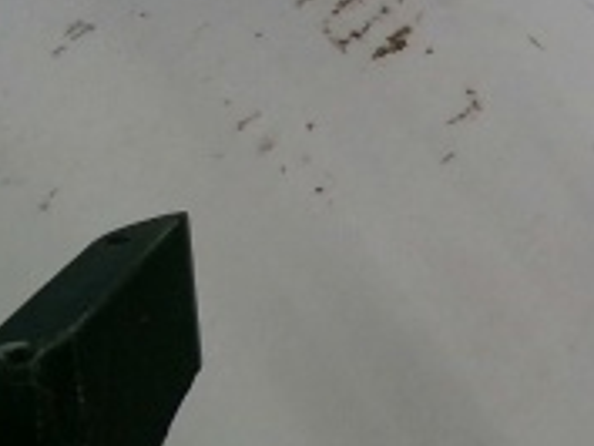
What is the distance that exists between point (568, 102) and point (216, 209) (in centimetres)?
11.7

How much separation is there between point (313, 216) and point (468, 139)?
5.5 centimetres

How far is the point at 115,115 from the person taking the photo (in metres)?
0.24

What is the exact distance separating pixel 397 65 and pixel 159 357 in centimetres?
16.7

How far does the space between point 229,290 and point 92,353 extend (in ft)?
0.47

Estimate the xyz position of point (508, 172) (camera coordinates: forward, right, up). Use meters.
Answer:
(0.222, 0.066, 0.016)

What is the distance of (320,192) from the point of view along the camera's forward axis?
22.6 centimetres

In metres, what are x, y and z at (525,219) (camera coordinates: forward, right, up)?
(0.217, 0.070, 0.001)

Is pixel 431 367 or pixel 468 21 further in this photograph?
pixel 468 21

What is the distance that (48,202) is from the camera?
0.23m

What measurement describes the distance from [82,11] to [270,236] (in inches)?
3.97

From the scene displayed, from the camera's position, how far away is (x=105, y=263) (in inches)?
3.47

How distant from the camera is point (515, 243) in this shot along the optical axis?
21.5 cm

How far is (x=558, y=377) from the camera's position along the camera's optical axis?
203 millimetres

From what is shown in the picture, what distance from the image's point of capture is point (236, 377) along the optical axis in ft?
0.70

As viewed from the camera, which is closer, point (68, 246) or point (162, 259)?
point (162, 259)

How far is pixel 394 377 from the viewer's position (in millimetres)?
208

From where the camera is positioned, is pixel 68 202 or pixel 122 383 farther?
pixel 68 202

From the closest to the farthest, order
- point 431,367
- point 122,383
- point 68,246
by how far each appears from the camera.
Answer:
point 122,383, point 431,367, point 68,246

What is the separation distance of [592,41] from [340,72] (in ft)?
0.28

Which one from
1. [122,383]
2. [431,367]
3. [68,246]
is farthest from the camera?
[68,246]

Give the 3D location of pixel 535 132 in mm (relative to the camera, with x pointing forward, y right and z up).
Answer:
(225, 76, 29)

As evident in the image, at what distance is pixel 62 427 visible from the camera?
2.82 inches
